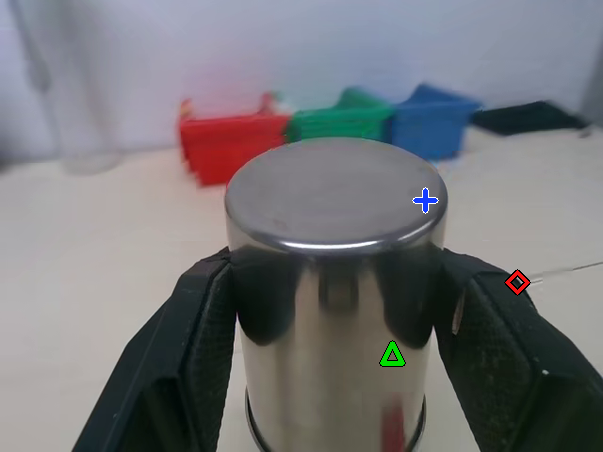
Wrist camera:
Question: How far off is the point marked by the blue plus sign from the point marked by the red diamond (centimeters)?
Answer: 2.4 centimetres.

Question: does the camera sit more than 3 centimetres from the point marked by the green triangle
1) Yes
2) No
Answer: 1)

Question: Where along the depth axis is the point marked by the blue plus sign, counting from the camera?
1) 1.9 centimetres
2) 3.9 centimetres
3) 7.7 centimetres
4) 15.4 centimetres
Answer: 3)

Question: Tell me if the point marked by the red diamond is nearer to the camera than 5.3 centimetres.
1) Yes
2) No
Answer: 2)

